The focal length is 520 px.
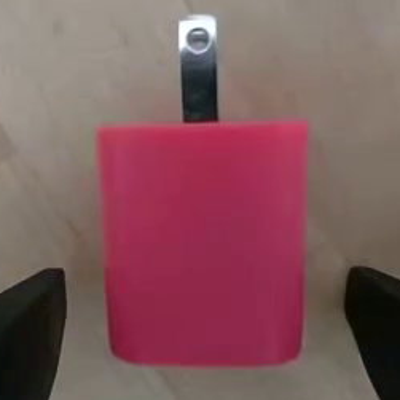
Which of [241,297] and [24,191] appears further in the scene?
[24,191]

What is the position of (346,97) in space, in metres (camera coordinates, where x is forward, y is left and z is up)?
(0.105, -0.029, 0.020)

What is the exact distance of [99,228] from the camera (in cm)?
11.1

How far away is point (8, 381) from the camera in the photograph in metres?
0.07

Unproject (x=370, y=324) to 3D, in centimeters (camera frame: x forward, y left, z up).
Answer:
(9.9, -3.2, -2.3)

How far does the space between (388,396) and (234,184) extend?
51 mm

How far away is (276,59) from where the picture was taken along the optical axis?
10.5 centimetres

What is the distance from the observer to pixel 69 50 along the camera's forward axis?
106 mm

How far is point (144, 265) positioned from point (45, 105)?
0.05 meters

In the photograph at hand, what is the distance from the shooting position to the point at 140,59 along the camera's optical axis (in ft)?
0.35

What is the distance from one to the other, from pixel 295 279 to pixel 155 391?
5.6 cm

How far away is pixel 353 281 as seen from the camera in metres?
0.11

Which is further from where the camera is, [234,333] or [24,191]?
[24,191]

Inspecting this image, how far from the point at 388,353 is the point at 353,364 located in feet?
0.07

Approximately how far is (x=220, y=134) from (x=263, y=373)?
0.07m

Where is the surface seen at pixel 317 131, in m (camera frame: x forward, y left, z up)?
(0.107, -0.024, 0.014)

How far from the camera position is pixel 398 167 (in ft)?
0.35

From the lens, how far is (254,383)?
0.377ft

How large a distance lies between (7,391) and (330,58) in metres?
0.08

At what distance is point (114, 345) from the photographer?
0.262 ft
